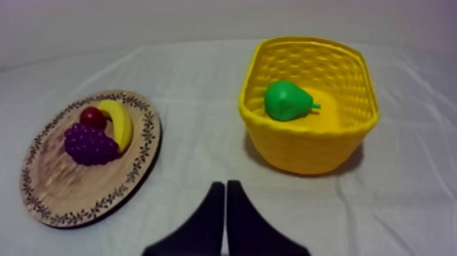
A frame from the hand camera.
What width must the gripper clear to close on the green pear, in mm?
Approx. 81 mm.
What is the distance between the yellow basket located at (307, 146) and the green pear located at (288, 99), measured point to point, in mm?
Approx. 129 mm.
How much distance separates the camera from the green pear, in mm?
Approx. 405 mm.
